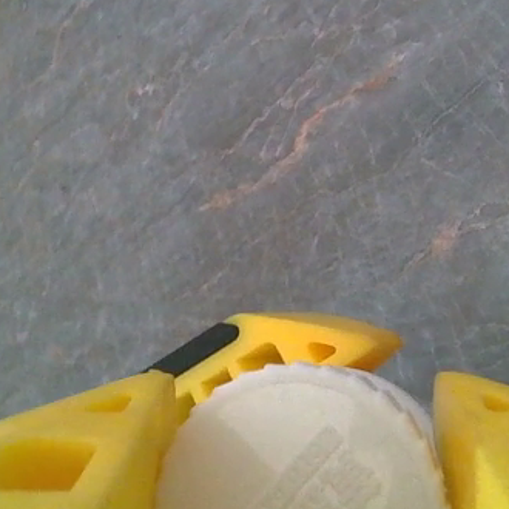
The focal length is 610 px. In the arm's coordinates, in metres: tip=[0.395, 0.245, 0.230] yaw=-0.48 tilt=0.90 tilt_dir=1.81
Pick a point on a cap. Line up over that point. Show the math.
Cap: at (301, 466)
Going straight down, the gripper lands at: (309, 402)
Offset right in the picture ≈ 0.009 m
Offset up in the picture ≈ -0.005 m
Picture right, in the arm's axes = (cos(yaw), sin(yaw)) = (cos(-0.48), sin(-0.48)) = (0.887, -0.462)
Picture up, in the arm's axes = (-sin(yaw), cos(yaw)) = (0.462, 0.887)
Move = offset right * picture right + offset up * picture up = 0.009 * (0.887, -0.462) + (-0.005) * (0.462, 0.887) = (0.006, -0.009) m
Target = tip + move = (0.395, 0.245) + (0.006, -0.009) = (0.401, 0.236) m
Length of the move = sqrt(0.006^2 + (-0.009)^2) = 0.011 m
Lined up before the move (within 0.02 m)? 0.011 < 0.02, so yes
